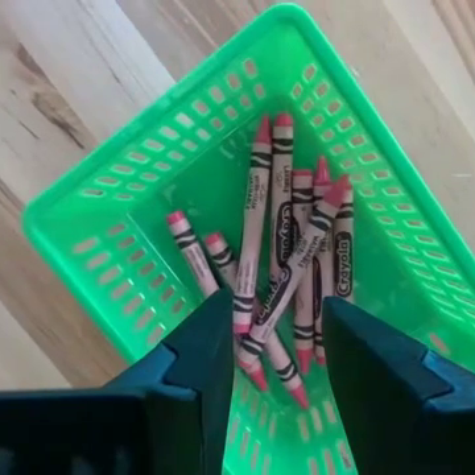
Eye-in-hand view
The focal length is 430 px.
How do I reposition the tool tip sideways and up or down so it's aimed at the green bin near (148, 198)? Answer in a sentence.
The end effector points straight at the green bin near (148, 198) after shifting 0.056 metres to the left and 0.005 metres up.
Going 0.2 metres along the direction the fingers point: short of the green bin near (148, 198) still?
nope
